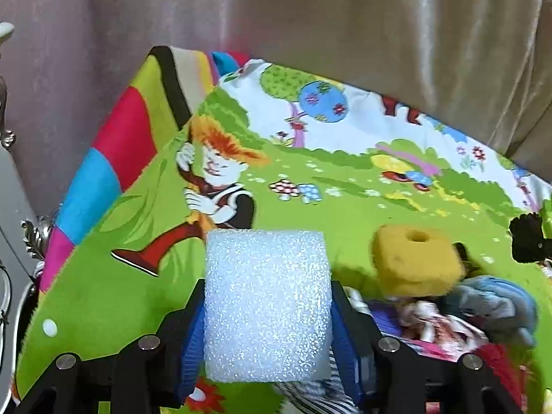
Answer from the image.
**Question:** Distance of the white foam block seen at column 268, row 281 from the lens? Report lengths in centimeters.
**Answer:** Roughly 10.6 cm from the viewpoint.

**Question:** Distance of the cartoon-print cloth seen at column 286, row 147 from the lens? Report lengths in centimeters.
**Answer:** Roughly 43.6 cm from the viewpoint.

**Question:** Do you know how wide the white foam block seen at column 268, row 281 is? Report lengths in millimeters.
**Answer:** 46 mm, roughly.

